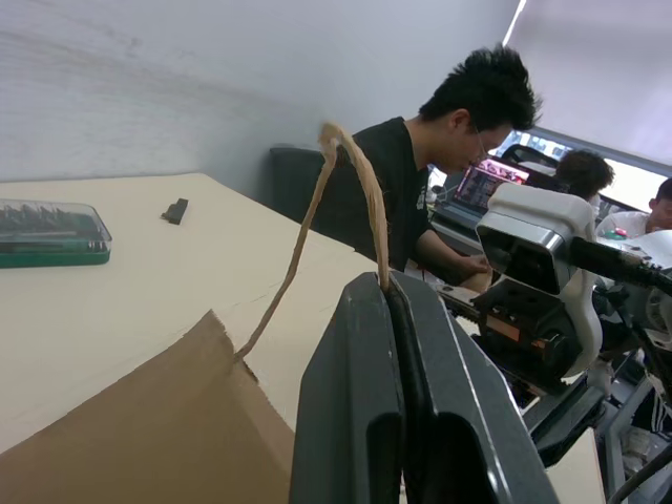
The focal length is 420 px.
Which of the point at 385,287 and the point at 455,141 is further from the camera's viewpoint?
the point at 455,141

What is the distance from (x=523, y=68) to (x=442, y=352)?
1.050m

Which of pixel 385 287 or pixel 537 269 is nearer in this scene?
pixel 385 287

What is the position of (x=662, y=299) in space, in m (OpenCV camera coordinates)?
(0.172, 0.023, 0.215)

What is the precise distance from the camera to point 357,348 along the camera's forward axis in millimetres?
65

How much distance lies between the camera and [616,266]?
0.600 ft

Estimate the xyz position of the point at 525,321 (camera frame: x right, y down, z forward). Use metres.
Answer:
(0.099, 0.034, 0.213)

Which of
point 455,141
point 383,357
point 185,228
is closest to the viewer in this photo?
point 383,357

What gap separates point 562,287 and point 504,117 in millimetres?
860

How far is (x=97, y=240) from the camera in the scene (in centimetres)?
49.2

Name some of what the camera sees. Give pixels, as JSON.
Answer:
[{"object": "tan cord handle", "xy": [371, 187]}]

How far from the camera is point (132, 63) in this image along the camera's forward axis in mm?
734

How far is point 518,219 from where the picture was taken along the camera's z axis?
19.8 cm

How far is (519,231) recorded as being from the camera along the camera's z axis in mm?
193

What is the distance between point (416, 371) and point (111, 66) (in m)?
0.828

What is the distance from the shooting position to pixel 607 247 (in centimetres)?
18.7

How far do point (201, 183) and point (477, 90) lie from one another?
0.645 meters

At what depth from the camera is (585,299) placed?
213 millimetres
